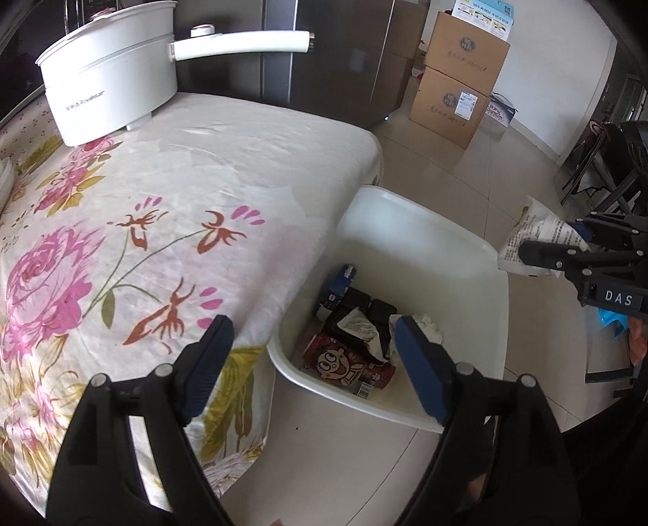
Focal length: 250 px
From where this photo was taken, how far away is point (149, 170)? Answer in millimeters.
Point (149, 170) lies at roughly 192 mm from the camera.
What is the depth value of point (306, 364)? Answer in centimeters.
From the viewpoint of this photo, point (306, 364) is 33.5 cm away.
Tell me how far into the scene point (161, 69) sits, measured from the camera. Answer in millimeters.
In this image, the depth of point (161, 69) is roughly 222 mm.
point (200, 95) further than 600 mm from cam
no
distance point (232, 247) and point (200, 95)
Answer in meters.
Straight-line distance, point (232, 247) to point (200, 95): 0.314 m.
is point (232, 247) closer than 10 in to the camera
yes
